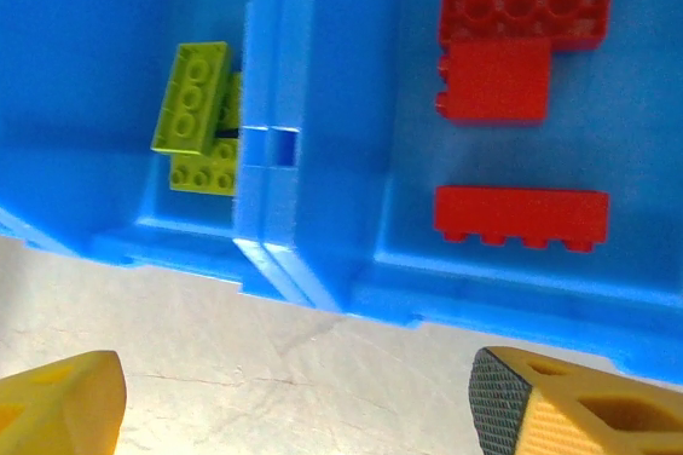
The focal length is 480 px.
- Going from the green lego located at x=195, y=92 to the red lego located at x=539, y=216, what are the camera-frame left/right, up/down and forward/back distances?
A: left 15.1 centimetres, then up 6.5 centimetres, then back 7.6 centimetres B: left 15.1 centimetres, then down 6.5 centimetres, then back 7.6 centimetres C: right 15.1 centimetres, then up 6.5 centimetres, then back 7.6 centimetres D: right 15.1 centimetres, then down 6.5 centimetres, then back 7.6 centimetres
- D
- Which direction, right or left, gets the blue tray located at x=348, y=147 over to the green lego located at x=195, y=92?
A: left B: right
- A
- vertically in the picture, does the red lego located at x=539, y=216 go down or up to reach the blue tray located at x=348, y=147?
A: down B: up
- B
